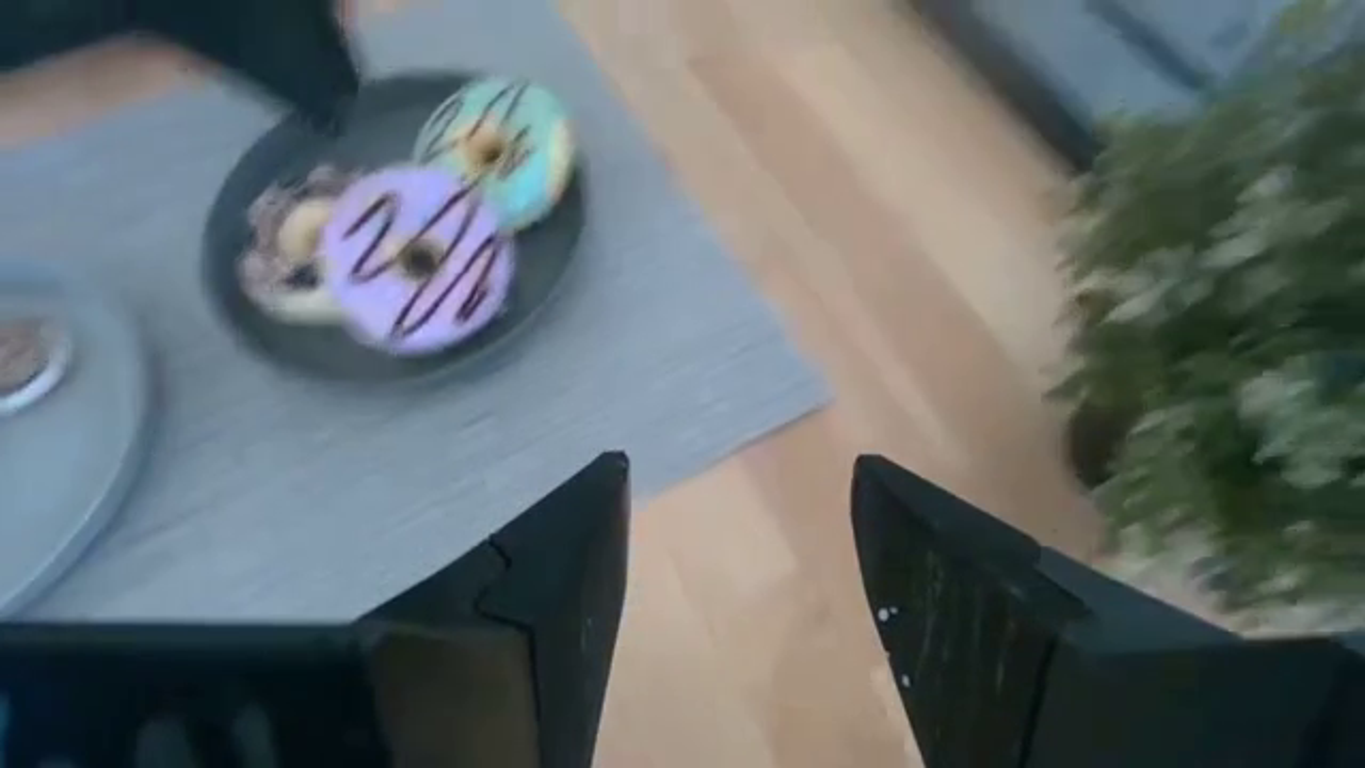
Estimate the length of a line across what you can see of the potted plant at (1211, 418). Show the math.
True size ≈ 13.0 cm
Edges: (1211, 105), (1211, 589)
Size in pixels = 589 − 105 = 484 px
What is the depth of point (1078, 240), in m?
0.197
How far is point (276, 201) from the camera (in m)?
0.340
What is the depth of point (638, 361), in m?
0.336
